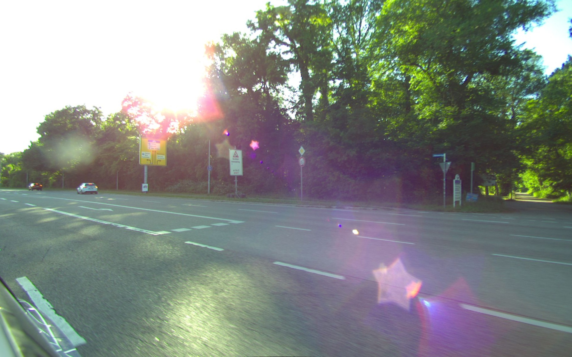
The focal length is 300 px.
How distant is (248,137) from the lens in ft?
86.9

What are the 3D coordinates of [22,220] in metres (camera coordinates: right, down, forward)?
(-10.76, 1.74, 12.37)

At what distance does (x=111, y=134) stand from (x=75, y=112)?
63.8 feet

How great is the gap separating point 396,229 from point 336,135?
12.4 metres

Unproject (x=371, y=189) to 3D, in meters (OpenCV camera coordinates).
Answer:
(6.21, 0.82, 20.54)

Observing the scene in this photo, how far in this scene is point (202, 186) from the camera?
3397cm

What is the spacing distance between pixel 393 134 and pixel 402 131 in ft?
4.16

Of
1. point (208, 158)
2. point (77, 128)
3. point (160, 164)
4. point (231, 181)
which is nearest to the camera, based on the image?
point (231, 181)

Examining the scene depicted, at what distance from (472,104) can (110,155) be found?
159ft

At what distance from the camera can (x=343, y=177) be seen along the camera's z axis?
70.7 feet

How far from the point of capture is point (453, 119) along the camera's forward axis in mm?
23033

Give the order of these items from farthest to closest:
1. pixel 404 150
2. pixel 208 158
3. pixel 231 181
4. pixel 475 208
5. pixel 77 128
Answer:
pixel 77 128 → pixel 208 158 → pixel 231 181 → pixel 404 150 → pixel 475 208

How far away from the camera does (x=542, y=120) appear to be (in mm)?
42415

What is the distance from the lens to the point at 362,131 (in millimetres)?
19936

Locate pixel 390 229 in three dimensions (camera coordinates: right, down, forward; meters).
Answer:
(3.43, 1.58, 9.36)

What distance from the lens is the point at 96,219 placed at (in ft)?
41.4

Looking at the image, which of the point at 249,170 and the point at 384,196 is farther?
the point at 249,170

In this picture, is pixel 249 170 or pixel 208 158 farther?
pixel 208 158

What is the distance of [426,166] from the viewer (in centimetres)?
2120

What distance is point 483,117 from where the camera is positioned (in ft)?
75.2

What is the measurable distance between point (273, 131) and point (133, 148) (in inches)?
921

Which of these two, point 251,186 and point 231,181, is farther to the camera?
point 231,181

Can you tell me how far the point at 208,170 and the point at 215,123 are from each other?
5767 mm
